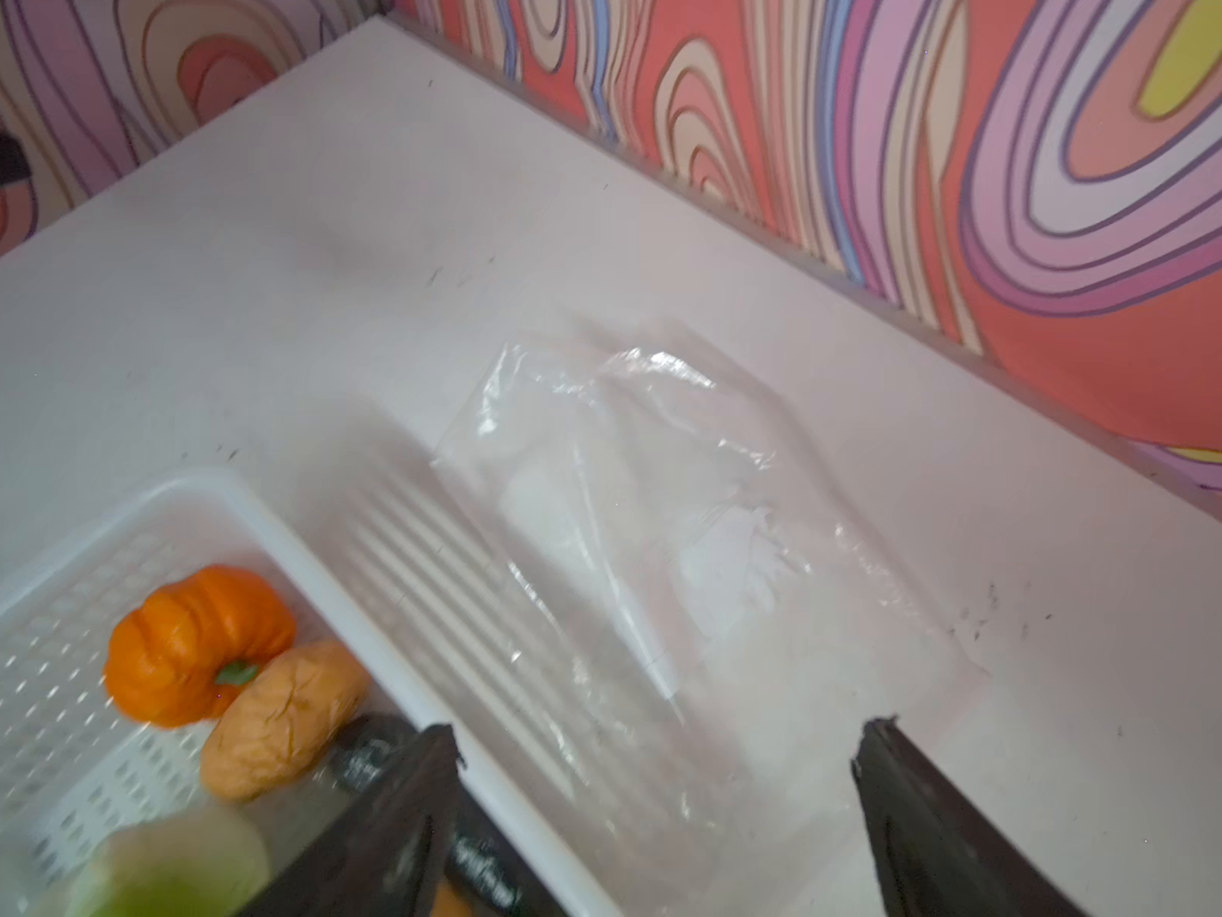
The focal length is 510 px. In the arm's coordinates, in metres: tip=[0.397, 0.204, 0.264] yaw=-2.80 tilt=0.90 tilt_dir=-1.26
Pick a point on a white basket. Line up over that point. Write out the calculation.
White basket: at (64, 772)
Going straight down, the gripper lands at: (639, 722)
Offset right in the image ≈ -0.324 m
Offset up in the image ≈ -0.021 m
Image right, in the arm's axes = (cos(yaw), sin(yaw)) = (cos(-2.80), sin(-2.80)) = (-0.942, -0.335)
Image up, in the arm's axes = (-sin(yaw), cos(yaw)) = (0.335, -0.942)
Move = offset right × image right + offset up × image up = -0.324 × (-0.942, -0.335) + (-0.021) × (0.335, -0.942) = (0.298, 0.128) m
New position = tip + move = (0.397, 0.204) + (0.298, 0.128) = (0.695, 0.332) m
Length of the move = √(0.298² + 0.128²) = 0.324 m
Already lined up (within 0.02 m)? 0.324 ≥ 0.02, so no
